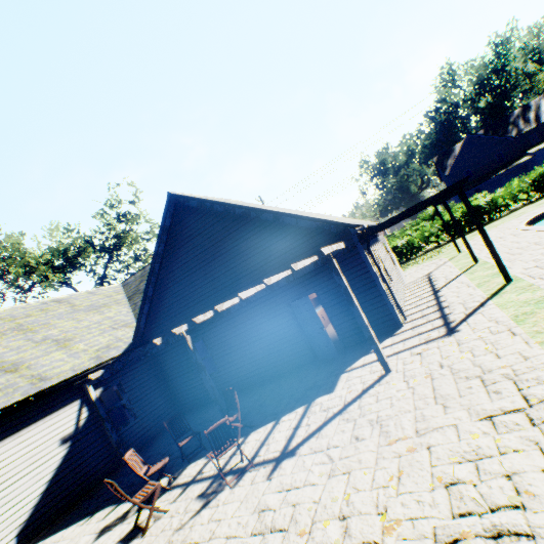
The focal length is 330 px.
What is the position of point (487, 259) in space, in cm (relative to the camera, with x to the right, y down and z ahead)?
(872, -48, 1307)

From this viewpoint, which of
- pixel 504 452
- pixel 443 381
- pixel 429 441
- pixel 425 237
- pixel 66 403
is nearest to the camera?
pixel 504 452

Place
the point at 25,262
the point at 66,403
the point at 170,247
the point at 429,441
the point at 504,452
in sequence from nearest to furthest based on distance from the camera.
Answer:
the point at 504,452
the point at 429,441
the point at 66,403
the point at 170,247
the point at 25,262

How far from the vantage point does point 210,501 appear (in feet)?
19.2

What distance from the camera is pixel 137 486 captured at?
847cm

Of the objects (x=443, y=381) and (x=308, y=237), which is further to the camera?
(x=308, y=237)

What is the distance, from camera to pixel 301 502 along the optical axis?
4563 millimetres

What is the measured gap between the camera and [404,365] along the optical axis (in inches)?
287

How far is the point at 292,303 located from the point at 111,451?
313 inches

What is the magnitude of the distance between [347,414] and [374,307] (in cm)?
467

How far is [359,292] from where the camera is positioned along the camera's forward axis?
414 inches

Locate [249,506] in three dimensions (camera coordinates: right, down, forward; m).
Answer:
(-0.35, 3.72, 5.11)

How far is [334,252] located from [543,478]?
5.18 meters

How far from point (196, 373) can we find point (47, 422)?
16.7 ft

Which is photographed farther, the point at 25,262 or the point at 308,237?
the point at 25,262

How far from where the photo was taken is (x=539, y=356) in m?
5.03

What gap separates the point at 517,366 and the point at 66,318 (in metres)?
16.8

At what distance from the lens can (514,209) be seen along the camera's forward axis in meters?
24.1

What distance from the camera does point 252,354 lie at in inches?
487

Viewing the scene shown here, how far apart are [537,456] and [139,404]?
12.7 m

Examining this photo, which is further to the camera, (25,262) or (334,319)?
(25,262)

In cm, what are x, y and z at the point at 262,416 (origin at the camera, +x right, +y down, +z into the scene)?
(-24, 391, 875)

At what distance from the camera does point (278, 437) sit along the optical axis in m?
6.99
